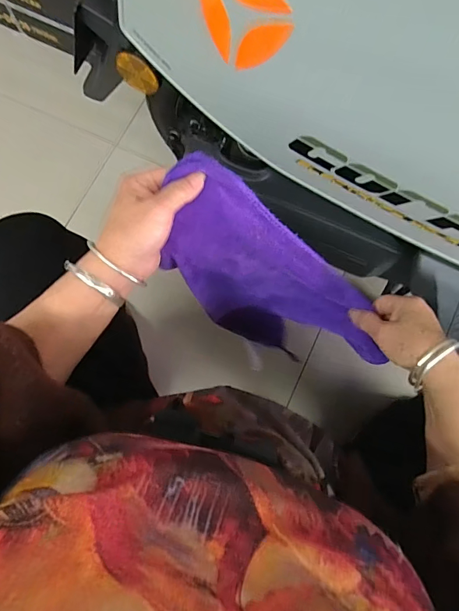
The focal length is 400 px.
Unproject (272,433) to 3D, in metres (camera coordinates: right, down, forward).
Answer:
(0.036, 0.109, 0.341)

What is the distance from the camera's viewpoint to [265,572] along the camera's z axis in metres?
0.200

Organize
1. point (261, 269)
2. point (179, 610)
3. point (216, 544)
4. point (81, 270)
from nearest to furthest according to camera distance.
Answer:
point (179, 610)
point (216, 544)
point (81, 270)
point (261, 269)

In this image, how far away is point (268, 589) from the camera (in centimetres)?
19.6

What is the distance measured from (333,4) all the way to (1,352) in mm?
544

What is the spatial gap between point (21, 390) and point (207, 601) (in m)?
0.171

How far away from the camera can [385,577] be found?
0.210m

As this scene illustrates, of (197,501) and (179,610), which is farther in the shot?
(197,501)

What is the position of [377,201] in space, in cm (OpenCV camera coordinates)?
(14.5, -10.3, 39.3)

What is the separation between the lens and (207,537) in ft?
0.683

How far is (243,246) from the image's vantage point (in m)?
0.407

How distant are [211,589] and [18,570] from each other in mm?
86

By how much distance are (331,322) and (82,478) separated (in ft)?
1.118

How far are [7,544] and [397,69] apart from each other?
61.6cm

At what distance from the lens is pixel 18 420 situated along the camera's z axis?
26.3 cm

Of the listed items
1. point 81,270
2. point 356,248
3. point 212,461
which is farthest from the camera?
point 356,248

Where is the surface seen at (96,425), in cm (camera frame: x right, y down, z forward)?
(-10.1, 9.1, 30.4)

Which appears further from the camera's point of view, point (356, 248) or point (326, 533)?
point (356, 248)

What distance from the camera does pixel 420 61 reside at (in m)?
0.499

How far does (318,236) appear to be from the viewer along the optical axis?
0.576 metres

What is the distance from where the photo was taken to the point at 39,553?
0.179 meters

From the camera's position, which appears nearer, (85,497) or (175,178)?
(85,497)

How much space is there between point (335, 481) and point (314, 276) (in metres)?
0.200
